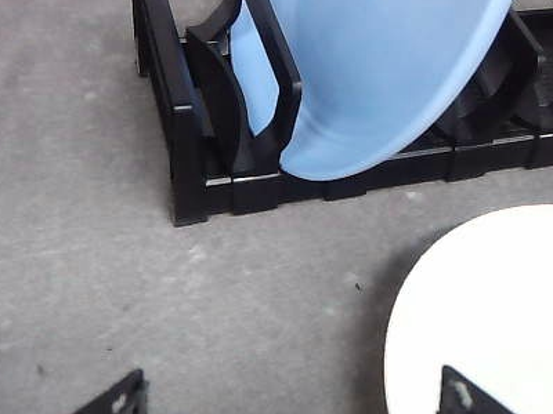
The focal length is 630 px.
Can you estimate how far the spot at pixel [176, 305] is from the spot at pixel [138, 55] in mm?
159
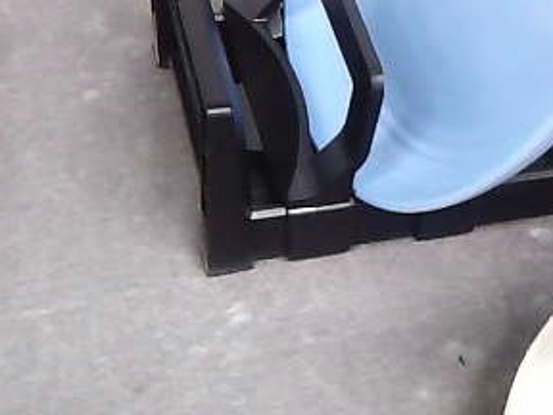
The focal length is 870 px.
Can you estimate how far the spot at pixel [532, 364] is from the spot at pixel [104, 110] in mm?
197
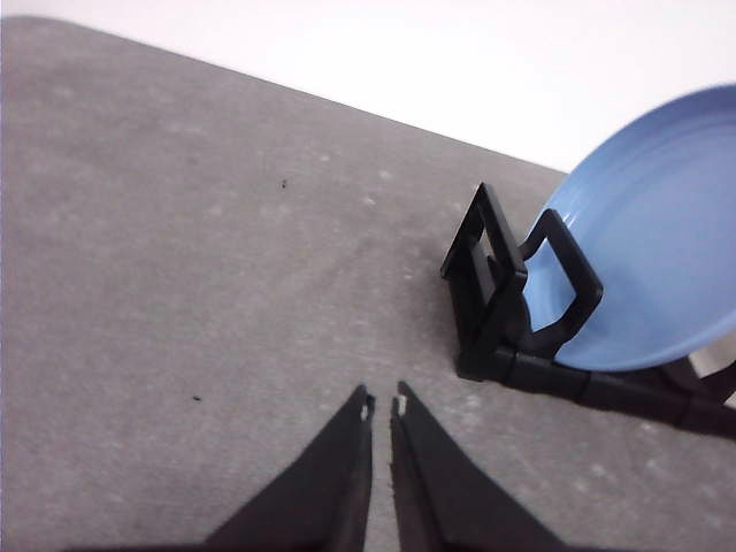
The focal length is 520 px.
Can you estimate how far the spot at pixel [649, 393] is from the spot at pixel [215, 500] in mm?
265
